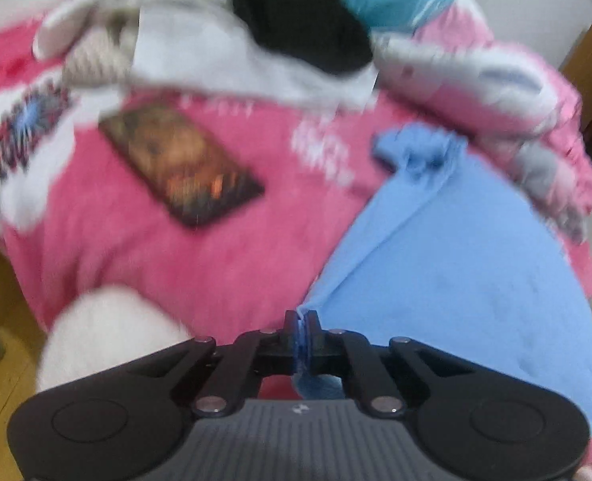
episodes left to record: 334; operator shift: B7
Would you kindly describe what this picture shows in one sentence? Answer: A black gripper pinches a light blue cloth lying on a pink flower-patterned cover, with a dark patterned rectangular object that looks like a phone, a fluffy white item and other soft items around it.
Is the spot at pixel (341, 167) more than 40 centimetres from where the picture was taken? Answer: Nope.
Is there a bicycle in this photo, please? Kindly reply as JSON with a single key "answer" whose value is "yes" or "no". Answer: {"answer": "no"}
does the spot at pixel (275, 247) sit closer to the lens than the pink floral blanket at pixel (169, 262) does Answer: Nope.
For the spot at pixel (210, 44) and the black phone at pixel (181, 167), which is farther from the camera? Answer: The spot at pixel (210, 44).
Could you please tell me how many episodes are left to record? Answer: 334 episodes
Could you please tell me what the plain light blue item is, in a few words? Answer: A piece of cloth
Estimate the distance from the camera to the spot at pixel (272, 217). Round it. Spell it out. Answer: Twenty-one centimetres.
